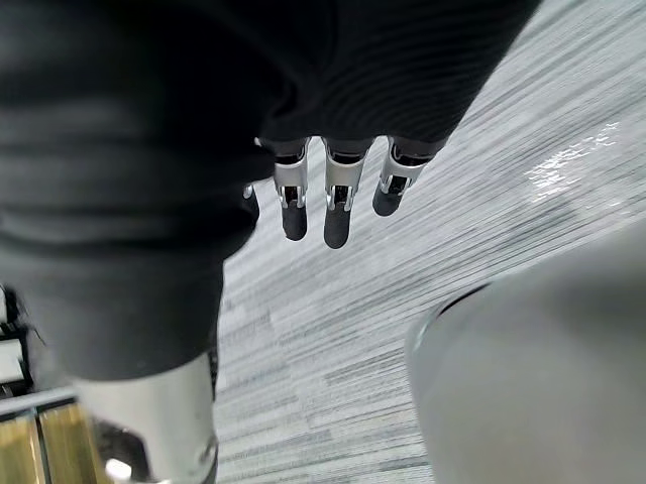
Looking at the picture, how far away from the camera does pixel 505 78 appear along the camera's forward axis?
48.7cm

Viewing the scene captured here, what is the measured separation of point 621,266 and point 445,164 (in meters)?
0.41

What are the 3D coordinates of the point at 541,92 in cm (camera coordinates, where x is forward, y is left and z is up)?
(46.3, -34.9, 25.1)

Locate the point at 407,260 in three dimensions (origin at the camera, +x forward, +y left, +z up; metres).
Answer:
(0.555, -0.170, -0.010)

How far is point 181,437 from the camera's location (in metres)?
0.07

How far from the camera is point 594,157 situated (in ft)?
1.41

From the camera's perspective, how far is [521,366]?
0.478 ft

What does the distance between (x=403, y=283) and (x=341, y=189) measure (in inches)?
17.65

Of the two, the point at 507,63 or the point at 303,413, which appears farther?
the point at 303,413

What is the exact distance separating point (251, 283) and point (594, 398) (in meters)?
0.68

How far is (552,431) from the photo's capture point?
0.429 ft

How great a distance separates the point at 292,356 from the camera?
2.236ft

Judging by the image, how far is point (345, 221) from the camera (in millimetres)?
162

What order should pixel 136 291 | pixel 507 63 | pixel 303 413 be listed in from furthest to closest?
pixel 303 413 > pixel 507 63 > pixel 136 291

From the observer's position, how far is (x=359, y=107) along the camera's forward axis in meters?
0.06

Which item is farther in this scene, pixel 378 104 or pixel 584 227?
pixel 584 227

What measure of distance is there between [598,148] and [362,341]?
18.78 inches

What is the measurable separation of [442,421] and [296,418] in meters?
0.58

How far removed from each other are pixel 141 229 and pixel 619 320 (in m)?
0.19

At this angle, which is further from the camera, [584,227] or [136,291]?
[584,227]

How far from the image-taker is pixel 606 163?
16.58 inches

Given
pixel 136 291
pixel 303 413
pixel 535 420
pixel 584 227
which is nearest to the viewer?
pixel 136 291

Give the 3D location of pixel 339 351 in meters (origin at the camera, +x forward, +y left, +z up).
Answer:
(0.622, -0.052, -0.198)
